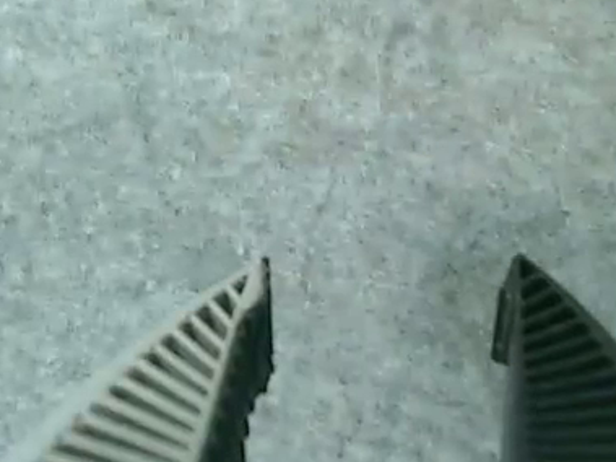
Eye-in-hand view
measured distance the surface at (62, 243) to the surface at (611, 88) - 15.7 centimetres
the surface at (125, 274) / the surface at (129, 259) distance - 0.4 centimetres
depth of the surface at (8, 215) - 21.4 centimetres
